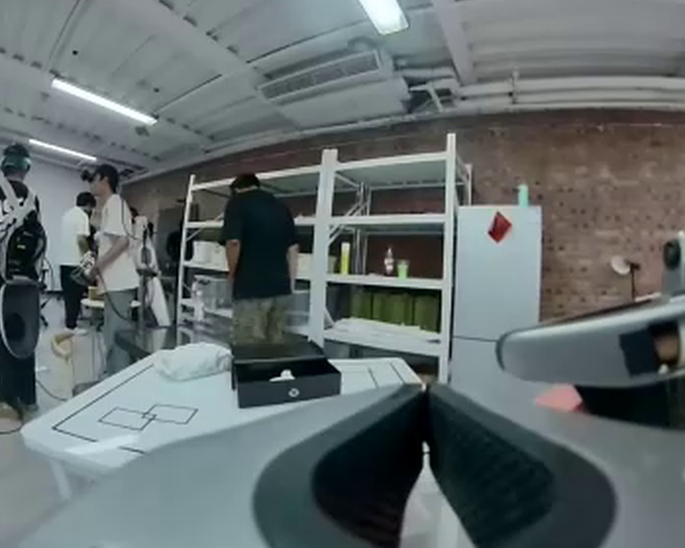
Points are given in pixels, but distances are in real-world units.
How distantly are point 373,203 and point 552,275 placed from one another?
1701 millimetres

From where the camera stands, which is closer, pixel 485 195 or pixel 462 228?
pixel 462 228

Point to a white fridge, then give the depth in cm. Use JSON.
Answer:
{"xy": [493, 277], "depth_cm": 162.2}

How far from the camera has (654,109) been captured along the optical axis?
52.43 inches

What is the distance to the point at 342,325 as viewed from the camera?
7.490 feet

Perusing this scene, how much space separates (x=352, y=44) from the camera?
1.582 m

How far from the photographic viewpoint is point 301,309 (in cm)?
233.1

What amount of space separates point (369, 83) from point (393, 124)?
0.586m

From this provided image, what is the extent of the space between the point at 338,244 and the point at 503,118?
1898 millimetres

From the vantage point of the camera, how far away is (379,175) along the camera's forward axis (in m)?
2.319

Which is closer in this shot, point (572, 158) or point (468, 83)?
point (572, 158)

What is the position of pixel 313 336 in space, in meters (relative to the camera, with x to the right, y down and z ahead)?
(-0.227, 0.473, 2.279)

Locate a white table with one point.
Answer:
(156, 423)

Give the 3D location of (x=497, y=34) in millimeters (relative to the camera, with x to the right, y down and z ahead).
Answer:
(1079, -1811, 1588)

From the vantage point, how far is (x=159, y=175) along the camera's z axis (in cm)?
509.0

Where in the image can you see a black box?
(285, 374)

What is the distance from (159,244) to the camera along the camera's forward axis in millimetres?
4361

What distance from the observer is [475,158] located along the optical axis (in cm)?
222.8

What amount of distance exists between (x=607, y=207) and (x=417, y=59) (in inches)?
80.03
